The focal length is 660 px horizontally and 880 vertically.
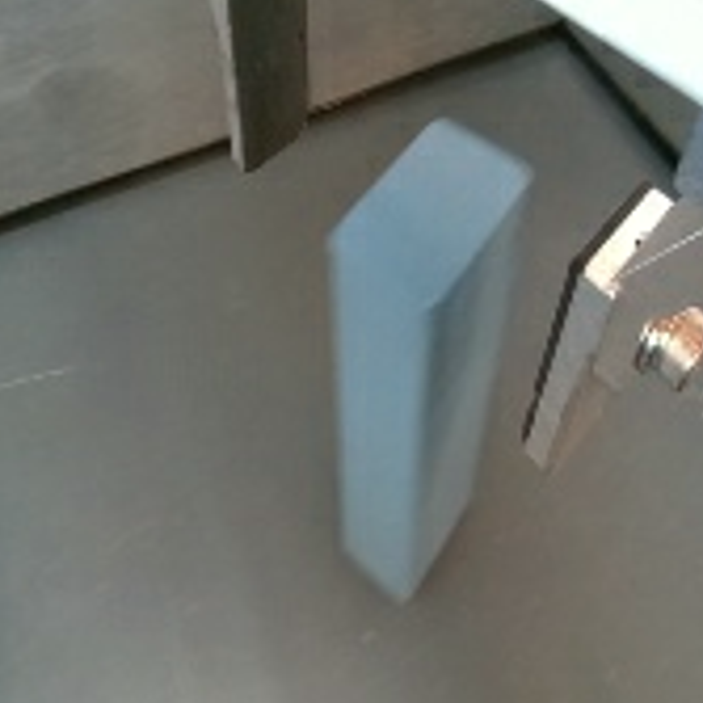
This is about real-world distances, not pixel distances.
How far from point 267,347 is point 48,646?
0.108 metres

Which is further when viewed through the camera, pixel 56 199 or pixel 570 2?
pixel 56 199

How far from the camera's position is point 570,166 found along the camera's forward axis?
30.6cm

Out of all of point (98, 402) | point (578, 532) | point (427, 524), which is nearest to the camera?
point (427, 524)

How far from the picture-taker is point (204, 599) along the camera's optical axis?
204 millimetres

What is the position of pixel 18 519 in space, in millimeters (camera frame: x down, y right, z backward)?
(42, -112, -219)

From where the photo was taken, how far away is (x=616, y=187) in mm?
298

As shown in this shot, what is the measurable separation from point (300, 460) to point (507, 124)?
0.565 feet

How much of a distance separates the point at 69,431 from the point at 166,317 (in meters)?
0.050

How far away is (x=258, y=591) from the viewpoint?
205mm

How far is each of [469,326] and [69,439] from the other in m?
0.157

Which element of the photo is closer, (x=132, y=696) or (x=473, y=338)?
(x=473, y=338)

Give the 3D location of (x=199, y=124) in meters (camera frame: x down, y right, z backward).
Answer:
(-0.077, -0.069, -0.304)

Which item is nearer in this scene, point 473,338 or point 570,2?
point 570,2

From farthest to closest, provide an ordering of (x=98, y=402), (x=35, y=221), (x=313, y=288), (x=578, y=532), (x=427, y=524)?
(x=35, y=221)
(x=313, y=288)
(x=98, y=402)
(x=578, y=532)
(x=427, y=524)

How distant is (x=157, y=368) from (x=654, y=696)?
18.7cm

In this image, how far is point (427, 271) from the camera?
13.2 cm

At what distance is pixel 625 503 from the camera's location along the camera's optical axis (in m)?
0.219

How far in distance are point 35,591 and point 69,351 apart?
76 mm

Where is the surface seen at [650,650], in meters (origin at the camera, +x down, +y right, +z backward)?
(0.067, 0.090, -0.194)

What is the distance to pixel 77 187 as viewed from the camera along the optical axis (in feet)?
0.960

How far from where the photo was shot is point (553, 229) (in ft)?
0.936

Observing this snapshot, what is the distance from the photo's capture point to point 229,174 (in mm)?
306
